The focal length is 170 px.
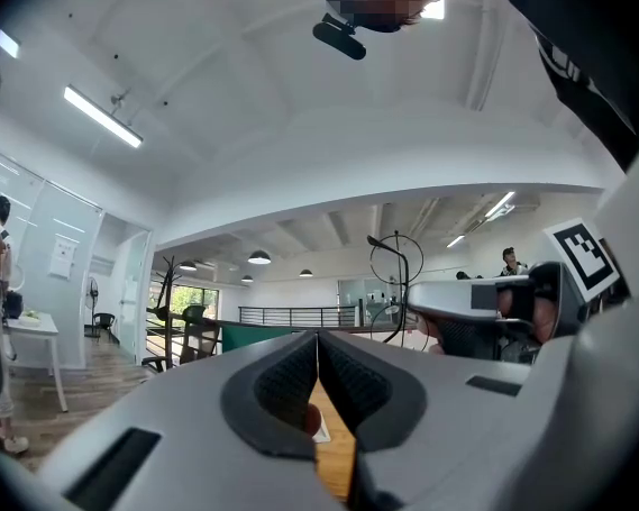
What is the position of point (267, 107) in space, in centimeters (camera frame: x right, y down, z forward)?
(-70.1, -206.4, 181.8)

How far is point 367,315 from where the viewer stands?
568.2cm

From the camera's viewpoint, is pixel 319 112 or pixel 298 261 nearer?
pixel 319 112

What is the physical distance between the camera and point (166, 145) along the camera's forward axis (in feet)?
6.046

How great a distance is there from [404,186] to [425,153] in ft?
1.639

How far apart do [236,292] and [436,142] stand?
7681 millimetres

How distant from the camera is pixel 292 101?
70.63 inches

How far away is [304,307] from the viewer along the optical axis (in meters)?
6.269

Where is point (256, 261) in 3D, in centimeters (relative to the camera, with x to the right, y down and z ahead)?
(-135.2, 12.6, 350.0)

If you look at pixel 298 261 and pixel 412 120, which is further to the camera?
pixel 298 261

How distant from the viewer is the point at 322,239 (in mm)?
5682

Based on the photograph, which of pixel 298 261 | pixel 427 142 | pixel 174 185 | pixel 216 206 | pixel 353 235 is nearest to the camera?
pixel 427 142

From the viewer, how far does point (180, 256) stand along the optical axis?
170.72 inches

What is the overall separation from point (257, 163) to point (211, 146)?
45.53 inches

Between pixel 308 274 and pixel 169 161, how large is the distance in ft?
17.108

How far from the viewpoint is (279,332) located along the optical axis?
4.265ft

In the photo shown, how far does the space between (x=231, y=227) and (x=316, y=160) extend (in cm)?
130.3

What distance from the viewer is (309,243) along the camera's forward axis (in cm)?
588.6

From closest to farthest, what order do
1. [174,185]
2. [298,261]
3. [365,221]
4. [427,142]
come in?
[427,142] → [174,185] → [365,221] → [298,261]

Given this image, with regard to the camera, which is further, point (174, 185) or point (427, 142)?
point (174, 185)

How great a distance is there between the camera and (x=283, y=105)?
1.827m

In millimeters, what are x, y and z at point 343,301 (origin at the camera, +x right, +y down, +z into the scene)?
(862, 1681, 6045)

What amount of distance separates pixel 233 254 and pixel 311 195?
5193 millimetres
